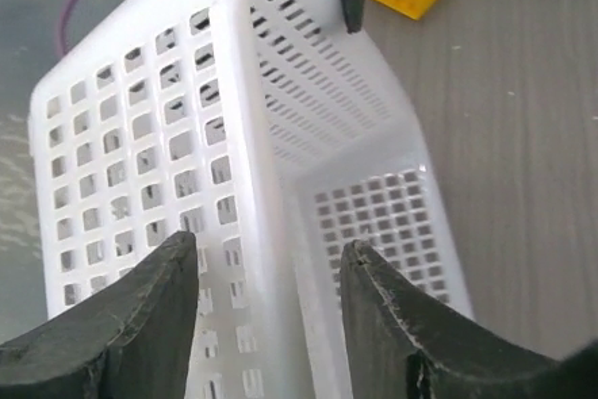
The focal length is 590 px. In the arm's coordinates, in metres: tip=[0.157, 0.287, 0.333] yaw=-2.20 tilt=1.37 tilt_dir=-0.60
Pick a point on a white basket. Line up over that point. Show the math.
White basket: at (225, 123)
Spot straight below the gripper: (268, 252)
Error right in the picture ≈ -0.009 m
Error up in the picture ≈ 0.029 m
Picture right, in the arm's axes = (cos(yaw), sin(yaw)) = (cos(-2.20), sin(-2.20)) = (-0.589, -0.808)
Picture up, in the arm's axes = (-sin(yaw), cos(yaw)) = (0.808, -0.589)
Move = error right * picture right + error up * picture up = -0.009 * (-0.589, -0.808) + 0.029 * (0.808, -0.589) = (0.029, -0.010) m
New position = tip + move = (0.157, 0.287) + (0.029, -0.010) = (0.186, 0.277) m
Length of the move = sqrt(0.029^2 + (-0.010)^2) = 0.031 m
Lined up already (within 0.02 m)? 0.031 >= 0.02, so no
